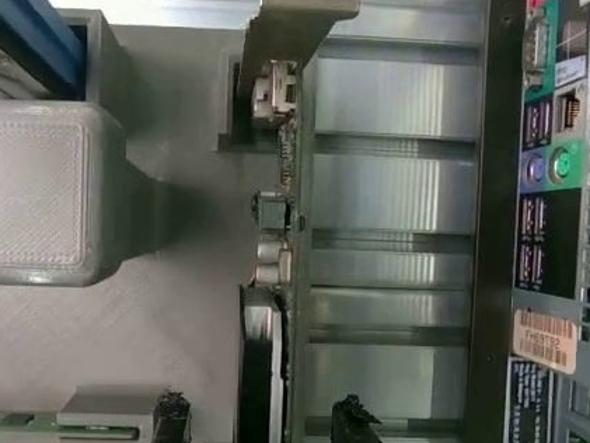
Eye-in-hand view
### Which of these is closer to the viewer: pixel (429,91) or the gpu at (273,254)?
Should be the gpu at (273,254).

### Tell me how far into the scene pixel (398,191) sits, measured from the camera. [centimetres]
About 23.9 centimetres.

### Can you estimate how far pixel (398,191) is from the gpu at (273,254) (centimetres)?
Just about 10.1 centimetres.

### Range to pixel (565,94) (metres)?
That's 0.200 metres.

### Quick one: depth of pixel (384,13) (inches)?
It's roughly 9.4 inches from the lens.

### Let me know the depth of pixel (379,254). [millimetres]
Depth: 238 millimetres.

